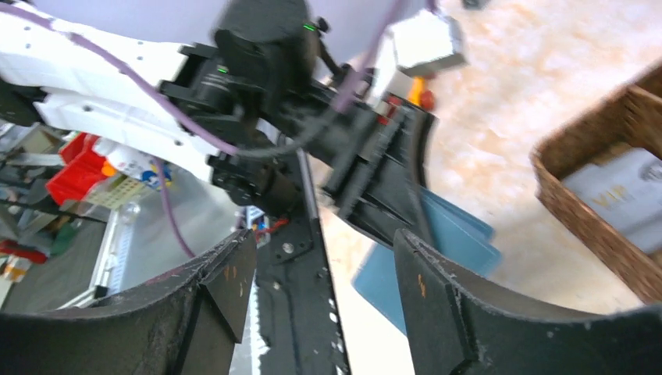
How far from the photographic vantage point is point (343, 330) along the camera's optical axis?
385 millimetres

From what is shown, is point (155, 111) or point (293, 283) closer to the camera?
point (155, 111)

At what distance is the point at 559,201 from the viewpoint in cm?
28.4

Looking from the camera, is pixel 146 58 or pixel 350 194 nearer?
pixel 350 194

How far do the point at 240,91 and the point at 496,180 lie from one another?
0.28 m

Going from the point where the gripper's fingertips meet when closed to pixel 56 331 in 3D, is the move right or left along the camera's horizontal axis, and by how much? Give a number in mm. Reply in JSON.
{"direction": "left", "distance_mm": 32}

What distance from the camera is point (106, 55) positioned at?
292 mm

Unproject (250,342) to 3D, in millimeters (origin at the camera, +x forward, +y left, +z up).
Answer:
(438, 105, -199)

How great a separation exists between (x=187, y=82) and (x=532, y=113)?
37.1 centimetres

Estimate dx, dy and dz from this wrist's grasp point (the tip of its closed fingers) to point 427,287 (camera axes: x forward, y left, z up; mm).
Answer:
(-50, -32, -8)

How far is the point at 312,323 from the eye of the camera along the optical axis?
0.41 m

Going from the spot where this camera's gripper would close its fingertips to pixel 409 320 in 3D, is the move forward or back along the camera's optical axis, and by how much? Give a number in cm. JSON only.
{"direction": "back", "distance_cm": 2.8}

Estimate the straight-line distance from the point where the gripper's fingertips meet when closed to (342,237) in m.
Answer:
0.30

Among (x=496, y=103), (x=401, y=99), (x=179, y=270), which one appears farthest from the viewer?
(x=496, y=103)

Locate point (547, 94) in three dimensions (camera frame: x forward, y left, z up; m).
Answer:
(0.388, -0.251, 0.111)

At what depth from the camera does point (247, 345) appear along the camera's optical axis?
1.442 feet

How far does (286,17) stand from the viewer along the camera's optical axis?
22.4cm

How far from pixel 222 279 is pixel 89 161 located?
781 mm

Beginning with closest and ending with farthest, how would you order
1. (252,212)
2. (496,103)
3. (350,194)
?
1. (350,194)
2. (496,103)
3. (252,212)

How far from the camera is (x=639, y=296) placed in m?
0.26

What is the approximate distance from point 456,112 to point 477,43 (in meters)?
0.12

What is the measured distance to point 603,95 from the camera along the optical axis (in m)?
0.35

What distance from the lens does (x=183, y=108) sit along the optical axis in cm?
29.2

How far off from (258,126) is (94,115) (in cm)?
21.0

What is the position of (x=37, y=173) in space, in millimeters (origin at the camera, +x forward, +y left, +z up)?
(2298, 2027, 110)

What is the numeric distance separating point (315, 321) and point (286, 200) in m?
0.18

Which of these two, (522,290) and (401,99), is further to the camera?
(522,290)
